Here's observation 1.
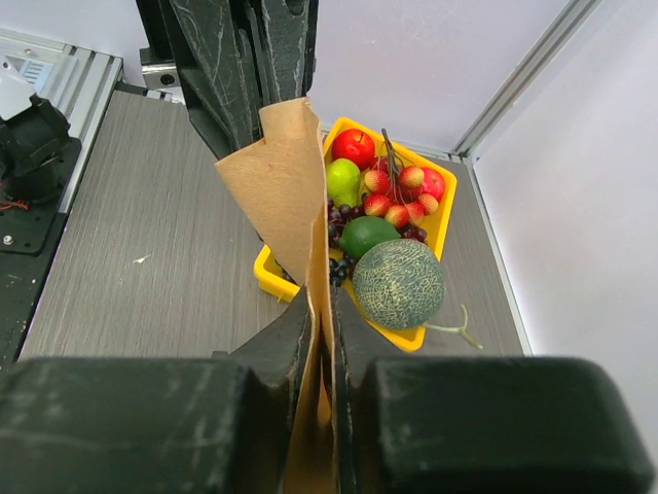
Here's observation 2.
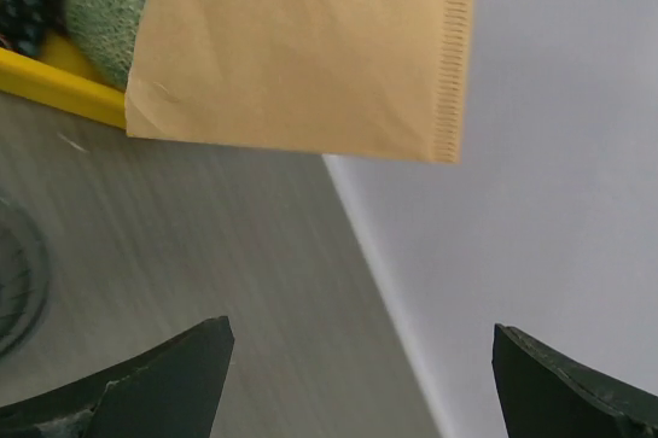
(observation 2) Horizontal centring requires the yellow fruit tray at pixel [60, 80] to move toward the right.
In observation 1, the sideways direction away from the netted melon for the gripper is left.
